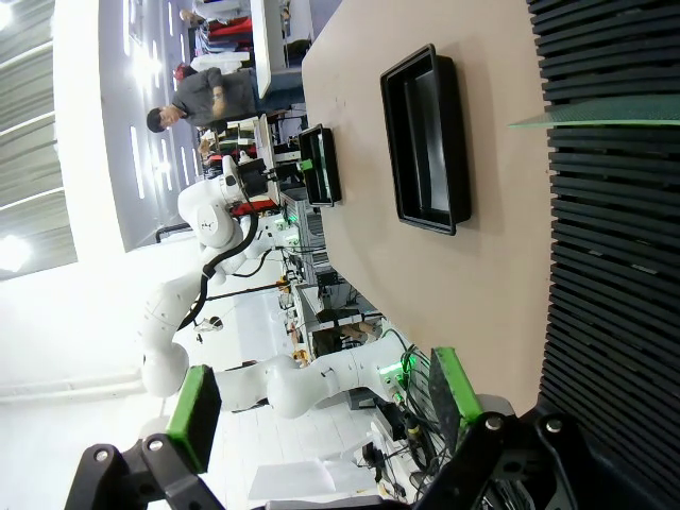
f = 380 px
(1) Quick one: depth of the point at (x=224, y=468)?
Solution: About 121.0 in from the camera.
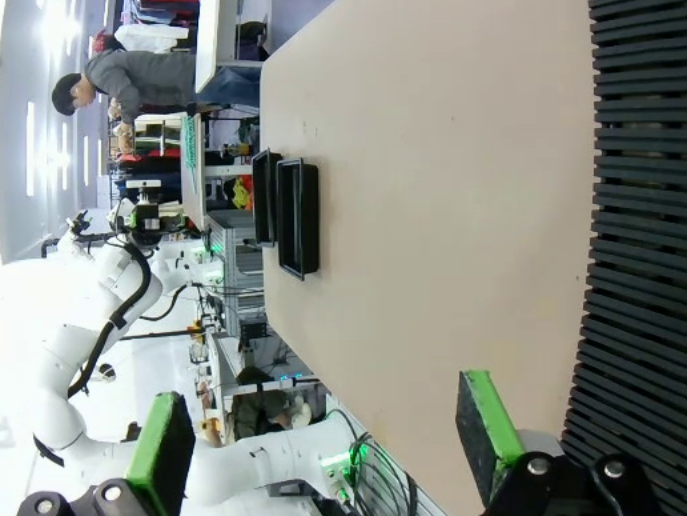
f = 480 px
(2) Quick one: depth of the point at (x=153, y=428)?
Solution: About 4.9 in from the camera.
